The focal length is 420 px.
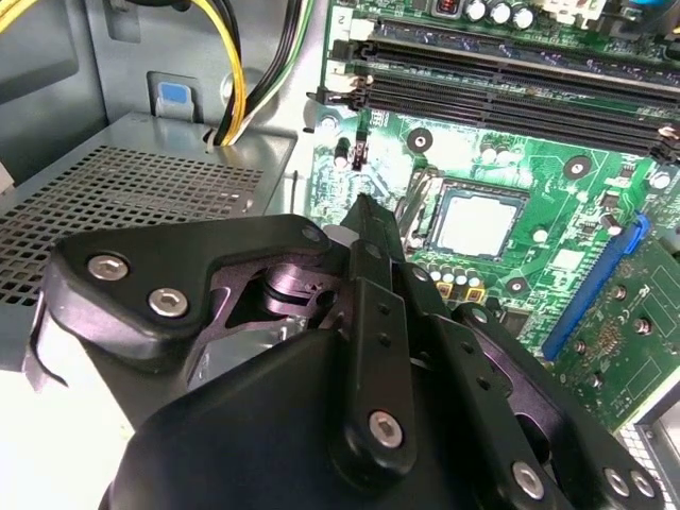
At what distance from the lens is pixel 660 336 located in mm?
177

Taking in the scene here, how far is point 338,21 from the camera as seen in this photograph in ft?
0.554

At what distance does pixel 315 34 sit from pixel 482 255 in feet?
0.449

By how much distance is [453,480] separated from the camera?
7.0cm

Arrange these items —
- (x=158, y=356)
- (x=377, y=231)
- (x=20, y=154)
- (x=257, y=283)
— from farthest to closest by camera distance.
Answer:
(x=20, y=154), (x=377, y=231), (x=257, y=283), (x=158, y=356)

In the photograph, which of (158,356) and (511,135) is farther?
(511,135)

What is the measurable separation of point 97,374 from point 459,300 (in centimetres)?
21.4

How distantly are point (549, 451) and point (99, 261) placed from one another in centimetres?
10.1

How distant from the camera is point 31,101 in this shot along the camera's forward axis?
166 millimetres

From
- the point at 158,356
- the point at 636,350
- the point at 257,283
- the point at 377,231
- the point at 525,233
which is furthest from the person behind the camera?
the point at 525,233

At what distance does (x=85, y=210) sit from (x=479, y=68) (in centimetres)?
15.7

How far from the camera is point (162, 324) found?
0.068 meters

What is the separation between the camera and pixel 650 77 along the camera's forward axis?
14.8 centimetres

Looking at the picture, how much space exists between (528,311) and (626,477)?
18.0 cm

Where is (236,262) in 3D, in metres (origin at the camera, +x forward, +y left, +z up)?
(0.091, 0.022, -0.002)

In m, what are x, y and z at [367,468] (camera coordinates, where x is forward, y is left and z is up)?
(0.060, -0.004, -0.031)

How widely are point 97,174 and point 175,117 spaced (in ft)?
0.211

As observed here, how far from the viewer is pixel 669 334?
17.3 cm

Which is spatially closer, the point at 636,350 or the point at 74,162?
the point at 74,162

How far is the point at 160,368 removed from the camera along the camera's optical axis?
71mm

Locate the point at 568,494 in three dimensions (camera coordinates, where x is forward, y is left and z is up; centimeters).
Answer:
(8.2, -4.6, -4.8)

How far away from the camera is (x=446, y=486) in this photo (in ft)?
0.225
